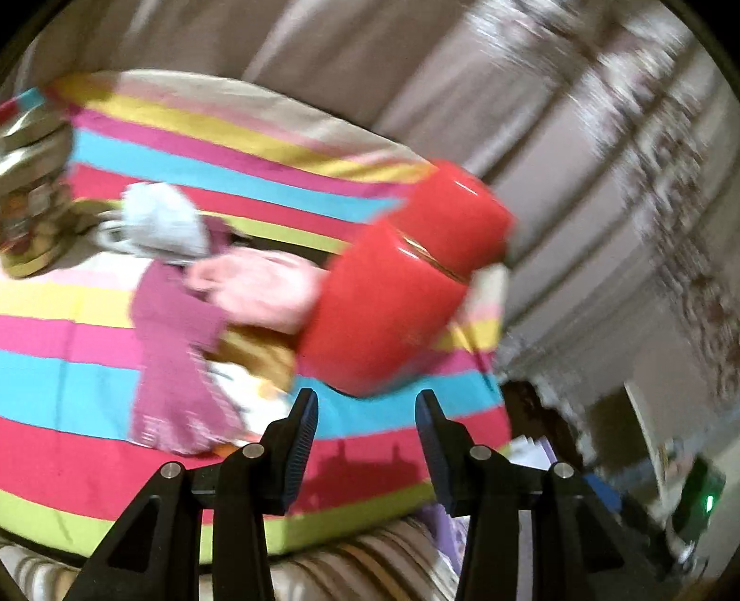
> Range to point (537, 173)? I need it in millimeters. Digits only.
555
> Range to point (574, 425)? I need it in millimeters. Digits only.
1469
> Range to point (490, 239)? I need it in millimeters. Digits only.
197
